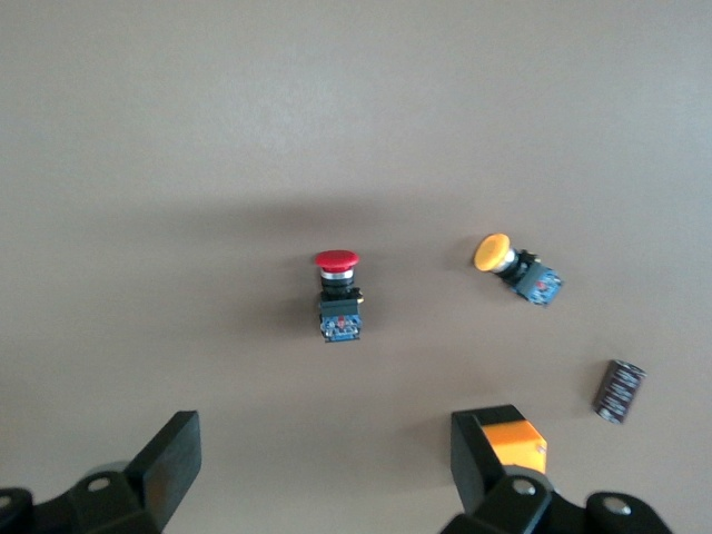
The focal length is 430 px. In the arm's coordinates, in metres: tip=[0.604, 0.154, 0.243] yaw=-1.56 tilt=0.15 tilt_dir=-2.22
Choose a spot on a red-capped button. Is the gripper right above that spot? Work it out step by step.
Red-capped button: at (332, 260)
Where the gripper would land: (313, 279)
Gap right in the image ~ 0.017 m
Gap up in the image ~ 0.021 m
Image right, in the arm's axes = (cos(yaw), sin(yaw)) = (cos(-1.56), sin(-1.56)) = (0.011, -1.000)
Image up, in the arm's axes = (-sin(yaw), cos(yaw)) = (1.000, 0.011)
Move = gap right * image right + gap up * image up = 0.017 * (0.011, -1.000) + 0.021 * (1.000, 0.011) = (0.021, -0.017) m
Goal = tip + move = (0.604, 0.154) + (0.021, -0.017) = (0.625, 0.137) m
Length of the move = sqrt(0.021**2 + (-0.017)**2) = 0.027 m
Lined up (within 0.02 m)? 0.027 >= 0.02, so no
